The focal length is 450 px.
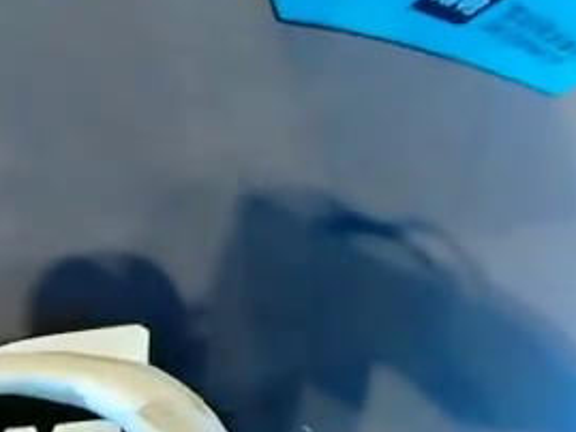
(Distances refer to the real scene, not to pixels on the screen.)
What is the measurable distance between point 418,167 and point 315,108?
84mm

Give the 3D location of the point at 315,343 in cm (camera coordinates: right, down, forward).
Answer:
(1.6, 6.7, 23.4)

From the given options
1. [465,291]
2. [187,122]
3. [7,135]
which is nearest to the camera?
[7,135]

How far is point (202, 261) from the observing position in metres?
0.214

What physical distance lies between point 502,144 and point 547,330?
0.165 m

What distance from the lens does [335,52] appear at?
0.290 m

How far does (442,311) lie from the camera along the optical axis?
0.285 metres

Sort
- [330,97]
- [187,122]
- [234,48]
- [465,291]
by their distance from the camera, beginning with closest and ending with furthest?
1. [187,122]
2. [234,48]
3. [330,97]
4. [465,291]

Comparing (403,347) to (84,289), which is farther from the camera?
(403,347)

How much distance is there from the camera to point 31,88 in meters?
0.193

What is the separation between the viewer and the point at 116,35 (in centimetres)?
22.1

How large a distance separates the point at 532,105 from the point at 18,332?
19.06 inches

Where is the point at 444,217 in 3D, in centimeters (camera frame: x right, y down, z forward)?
(10.9, -0.3, 30.4)

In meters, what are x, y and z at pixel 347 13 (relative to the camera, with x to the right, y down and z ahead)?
(0.044, -0.136, 0.280)

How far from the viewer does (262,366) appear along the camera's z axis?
0.217 m

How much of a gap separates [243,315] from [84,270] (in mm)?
80

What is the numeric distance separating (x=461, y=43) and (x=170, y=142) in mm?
252

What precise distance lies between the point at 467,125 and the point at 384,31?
0.101 metres

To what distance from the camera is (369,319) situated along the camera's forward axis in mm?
254

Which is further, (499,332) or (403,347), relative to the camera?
(499,332)

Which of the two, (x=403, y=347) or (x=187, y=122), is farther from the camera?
(x=403, y=347)

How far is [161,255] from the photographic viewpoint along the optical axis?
0.674 feet

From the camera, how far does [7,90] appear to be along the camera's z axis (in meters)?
0.187
